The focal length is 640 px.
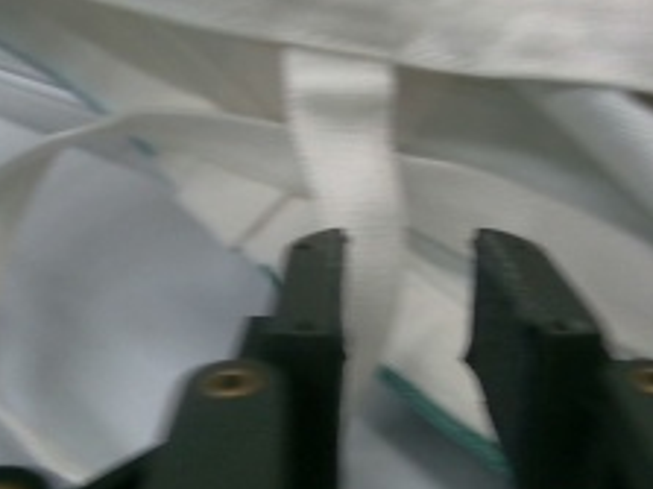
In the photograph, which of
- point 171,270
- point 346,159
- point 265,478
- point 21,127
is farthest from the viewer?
point 21,127

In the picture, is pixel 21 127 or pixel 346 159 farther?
pixel 21 127

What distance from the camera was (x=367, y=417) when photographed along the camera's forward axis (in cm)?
15.5

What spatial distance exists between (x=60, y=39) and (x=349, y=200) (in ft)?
0.35

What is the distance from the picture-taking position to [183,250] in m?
0.21

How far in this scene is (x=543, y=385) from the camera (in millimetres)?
73

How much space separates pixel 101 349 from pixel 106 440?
31mm

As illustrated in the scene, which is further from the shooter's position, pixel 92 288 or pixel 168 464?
pixel 92 288

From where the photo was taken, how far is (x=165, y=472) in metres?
0.06

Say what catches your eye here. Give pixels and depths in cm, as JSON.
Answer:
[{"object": "white handle strap", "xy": [346, 144], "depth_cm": 14.3}]

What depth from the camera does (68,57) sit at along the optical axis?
0.19 metres

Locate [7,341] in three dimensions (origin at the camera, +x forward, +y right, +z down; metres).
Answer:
(0.199, -0.096, 0.029)

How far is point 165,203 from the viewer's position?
0.23 m

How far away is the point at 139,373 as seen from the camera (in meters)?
0.18

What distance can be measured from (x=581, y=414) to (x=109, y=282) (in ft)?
0.55

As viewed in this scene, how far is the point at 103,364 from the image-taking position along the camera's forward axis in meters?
0.18

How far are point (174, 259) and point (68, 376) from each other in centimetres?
4.9

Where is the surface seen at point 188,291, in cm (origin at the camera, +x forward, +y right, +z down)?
(19.9, -4.2, 1.5)
